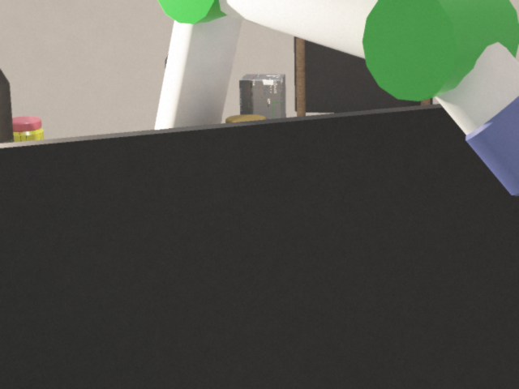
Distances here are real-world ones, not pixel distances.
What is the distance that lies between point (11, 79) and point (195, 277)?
14.376ft

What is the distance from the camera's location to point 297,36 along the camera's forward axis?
3.418ft

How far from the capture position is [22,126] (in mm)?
1905

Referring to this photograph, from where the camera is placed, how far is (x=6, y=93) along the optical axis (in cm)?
166.1

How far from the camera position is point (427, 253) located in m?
1.249

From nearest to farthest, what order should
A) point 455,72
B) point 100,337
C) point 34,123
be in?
point 455,72 → point 100,337 → point 34,123

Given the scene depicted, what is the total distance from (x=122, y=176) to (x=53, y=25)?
4.282 metres

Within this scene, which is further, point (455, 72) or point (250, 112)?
point (250, 112)

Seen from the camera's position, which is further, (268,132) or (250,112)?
(250,112)

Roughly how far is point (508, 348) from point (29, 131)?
0.924 m

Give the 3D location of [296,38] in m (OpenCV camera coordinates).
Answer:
(0.112, -0.472, 3.576)

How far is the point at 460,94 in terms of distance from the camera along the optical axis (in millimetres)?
893

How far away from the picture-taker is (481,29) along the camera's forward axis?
882 mm

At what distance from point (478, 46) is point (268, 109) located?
111.8cm

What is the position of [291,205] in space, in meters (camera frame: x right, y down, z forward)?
(0.032, 0.011, 1.180)

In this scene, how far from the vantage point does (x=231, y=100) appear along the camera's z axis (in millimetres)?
5149

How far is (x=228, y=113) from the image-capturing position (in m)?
5.167

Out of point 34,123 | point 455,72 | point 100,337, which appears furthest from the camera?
point 34,123

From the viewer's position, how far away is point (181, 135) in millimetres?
1122

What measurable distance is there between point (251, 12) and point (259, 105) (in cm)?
92.2

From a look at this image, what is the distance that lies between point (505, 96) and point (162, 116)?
42.1cm

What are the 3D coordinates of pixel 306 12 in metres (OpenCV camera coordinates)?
(0.040, -0.153, 0.995)

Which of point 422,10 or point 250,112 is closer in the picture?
point 422,10
